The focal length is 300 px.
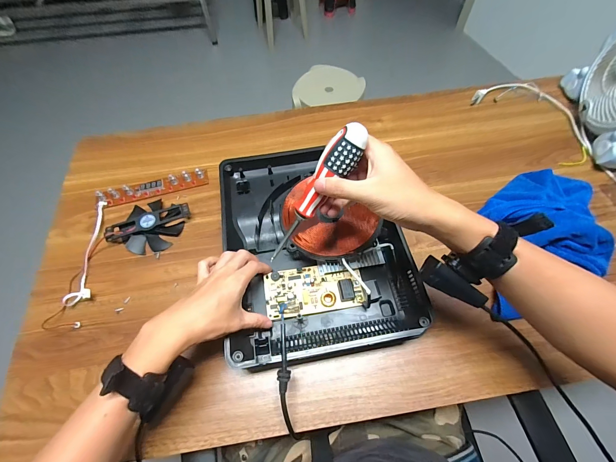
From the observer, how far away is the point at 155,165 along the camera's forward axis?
0.616m

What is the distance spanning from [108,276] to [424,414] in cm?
58.3

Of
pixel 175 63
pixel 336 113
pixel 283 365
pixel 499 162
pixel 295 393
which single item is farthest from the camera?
pixel 175 63

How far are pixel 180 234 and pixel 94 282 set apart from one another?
14.8 cm

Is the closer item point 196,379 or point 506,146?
point 196,379

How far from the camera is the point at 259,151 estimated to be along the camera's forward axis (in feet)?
2.038

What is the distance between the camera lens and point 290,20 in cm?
238.8

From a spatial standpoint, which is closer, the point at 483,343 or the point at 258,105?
the point at 483,343

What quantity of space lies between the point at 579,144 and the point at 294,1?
2406mm

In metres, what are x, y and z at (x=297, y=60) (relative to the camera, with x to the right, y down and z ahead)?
(-0.090, -1.431, 2.498)

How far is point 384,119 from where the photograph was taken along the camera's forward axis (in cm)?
64.7

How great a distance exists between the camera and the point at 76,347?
444mm

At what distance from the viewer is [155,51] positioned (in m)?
2.238

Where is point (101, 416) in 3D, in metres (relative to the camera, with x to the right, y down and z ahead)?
(-0.190, 0.170, 0.273)

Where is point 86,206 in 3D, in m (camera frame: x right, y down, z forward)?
(-0.417, -0.045, 0.559)

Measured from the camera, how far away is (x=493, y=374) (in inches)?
16.19

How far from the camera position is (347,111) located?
0.659 meters

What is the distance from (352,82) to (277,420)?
114.2 centimetres

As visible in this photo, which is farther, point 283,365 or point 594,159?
point 594,159

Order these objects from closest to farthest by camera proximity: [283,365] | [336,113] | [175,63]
1. [283,365]
2. [336,113]
3. [175,63]

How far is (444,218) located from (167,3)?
2600 millimetres

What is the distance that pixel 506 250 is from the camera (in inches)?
11.16

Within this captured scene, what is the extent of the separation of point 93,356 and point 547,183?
0.797 metres
